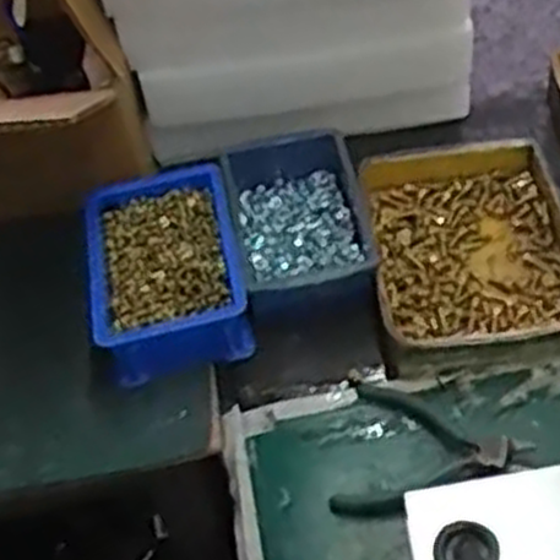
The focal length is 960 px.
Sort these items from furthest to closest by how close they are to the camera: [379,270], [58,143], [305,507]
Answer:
[58,143]
[379,270]
[305,507]

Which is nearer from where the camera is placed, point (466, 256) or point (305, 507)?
point (305, 507)

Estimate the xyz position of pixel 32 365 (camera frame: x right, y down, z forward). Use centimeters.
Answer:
(-16.9, 5.8, 69.6)

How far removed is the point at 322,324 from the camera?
0.66m

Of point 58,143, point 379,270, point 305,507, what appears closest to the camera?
point 305,507

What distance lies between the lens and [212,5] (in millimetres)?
664

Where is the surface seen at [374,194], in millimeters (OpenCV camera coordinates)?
(71, -65, 725)

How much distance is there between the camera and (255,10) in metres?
0.67

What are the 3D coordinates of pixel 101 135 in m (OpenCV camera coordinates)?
(-0.134, -0.110, 0.742)

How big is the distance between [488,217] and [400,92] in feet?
0.41

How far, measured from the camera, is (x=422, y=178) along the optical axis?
2.394 feet

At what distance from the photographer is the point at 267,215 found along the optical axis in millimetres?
735

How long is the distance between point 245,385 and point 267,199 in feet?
0.52

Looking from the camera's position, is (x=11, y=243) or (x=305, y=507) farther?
(x=11, y=243)

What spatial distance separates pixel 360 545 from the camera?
0.57 meters

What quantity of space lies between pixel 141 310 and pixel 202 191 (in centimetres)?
10.3

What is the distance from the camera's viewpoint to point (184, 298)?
66.8 centimetres

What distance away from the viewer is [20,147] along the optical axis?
29.04 inches

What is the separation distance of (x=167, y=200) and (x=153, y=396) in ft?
0.47

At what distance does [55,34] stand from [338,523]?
470mm

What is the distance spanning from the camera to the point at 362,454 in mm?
606

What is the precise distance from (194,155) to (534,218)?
27.5cm
